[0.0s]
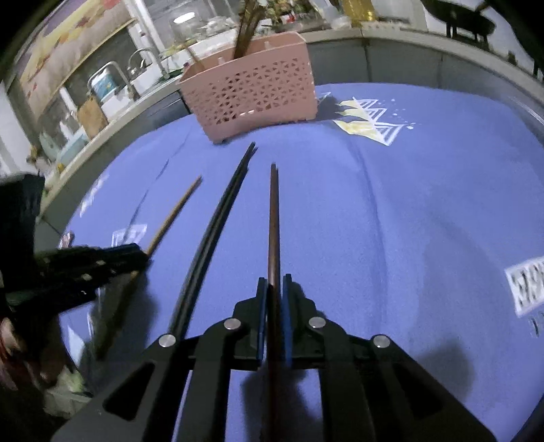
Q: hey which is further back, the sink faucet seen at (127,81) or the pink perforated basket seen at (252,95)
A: the sink faucet
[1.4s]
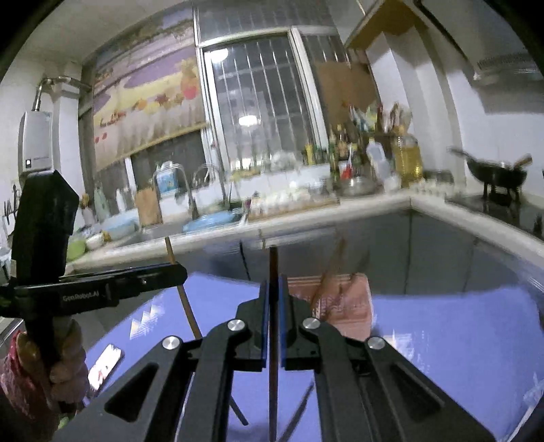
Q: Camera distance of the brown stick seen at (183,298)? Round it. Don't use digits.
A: six inches
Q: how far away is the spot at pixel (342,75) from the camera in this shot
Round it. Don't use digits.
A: forty-four inches
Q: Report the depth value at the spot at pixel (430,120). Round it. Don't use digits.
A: thirty-three inches
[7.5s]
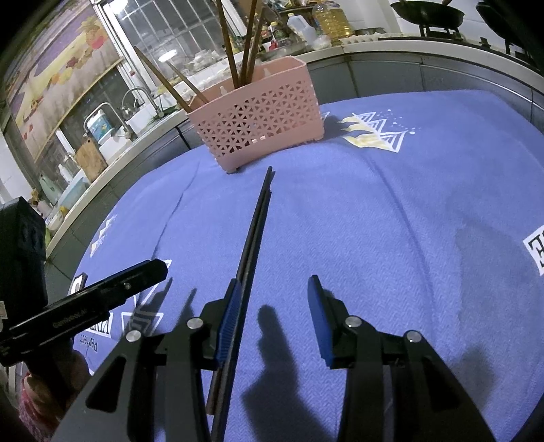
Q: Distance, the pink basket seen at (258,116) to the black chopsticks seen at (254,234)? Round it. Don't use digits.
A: six inches
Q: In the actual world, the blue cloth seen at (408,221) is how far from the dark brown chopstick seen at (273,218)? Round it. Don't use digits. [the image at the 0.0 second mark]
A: four inches
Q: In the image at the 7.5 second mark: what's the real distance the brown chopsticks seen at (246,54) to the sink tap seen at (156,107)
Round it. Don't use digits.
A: thirty-nine inches
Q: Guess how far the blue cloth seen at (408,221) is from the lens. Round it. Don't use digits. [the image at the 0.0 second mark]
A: five inches
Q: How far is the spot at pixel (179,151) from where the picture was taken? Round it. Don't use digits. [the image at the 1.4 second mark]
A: forty-nine inches
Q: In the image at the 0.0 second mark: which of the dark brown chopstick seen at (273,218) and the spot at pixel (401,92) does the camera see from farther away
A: the spot at pixel (401,92)
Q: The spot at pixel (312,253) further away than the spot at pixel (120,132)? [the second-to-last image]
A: no
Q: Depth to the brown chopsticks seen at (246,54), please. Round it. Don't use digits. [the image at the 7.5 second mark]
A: seven inches
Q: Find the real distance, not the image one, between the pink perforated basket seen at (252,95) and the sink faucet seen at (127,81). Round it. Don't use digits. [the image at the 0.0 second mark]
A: forty-two inches
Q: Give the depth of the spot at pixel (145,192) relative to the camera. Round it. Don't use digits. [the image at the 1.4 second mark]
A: forty-eight inches
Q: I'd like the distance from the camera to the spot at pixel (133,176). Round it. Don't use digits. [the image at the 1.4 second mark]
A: forty-nine inches
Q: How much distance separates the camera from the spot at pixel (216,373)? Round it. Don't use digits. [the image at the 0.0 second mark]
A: two inches
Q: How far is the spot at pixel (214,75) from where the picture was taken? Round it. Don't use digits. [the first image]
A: seven inches
